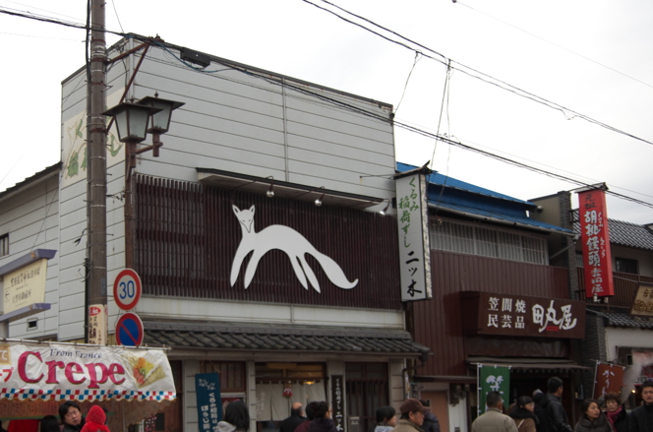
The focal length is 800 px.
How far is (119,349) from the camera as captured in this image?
35.0 feet

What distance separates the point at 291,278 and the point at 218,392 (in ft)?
10.6

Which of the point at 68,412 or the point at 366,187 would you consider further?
the point at 366,187

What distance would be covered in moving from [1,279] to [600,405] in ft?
36.7

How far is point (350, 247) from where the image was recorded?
717 inches

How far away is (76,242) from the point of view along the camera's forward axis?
16.1 m

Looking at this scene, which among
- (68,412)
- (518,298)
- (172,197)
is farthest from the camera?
(518,298)

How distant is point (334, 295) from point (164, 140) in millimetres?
5164

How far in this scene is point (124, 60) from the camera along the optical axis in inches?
607

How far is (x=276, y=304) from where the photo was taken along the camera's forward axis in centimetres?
1658

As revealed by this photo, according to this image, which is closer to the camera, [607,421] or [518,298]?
[607,421]

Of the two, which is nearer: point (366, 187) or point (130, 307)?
point (130, 307)

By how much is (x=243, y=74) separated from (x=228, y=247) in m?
3.90

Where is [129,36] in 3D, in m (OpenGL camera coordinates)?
(-3.35, 3.04, -13.51)

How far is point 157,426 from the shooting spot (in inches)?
558

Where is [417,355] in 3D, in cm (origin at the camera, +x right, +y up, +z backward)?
(207, -320, -1827)

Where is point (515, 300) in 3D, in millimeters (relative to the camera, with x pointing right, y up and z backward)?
(5012, -2259, -21511)

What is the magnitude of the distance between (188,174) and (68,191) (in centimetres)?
293

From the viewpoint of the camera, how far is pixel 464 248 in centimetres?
2156

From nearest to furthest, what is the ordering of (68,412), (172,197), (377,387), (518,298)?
(68,412) < (172,197) < (377,387) < (518,298)

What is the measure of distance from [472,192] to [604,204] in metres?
4.12

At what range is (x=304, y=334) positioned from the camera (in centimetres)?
1653

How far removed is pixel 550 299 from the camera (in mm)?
22603
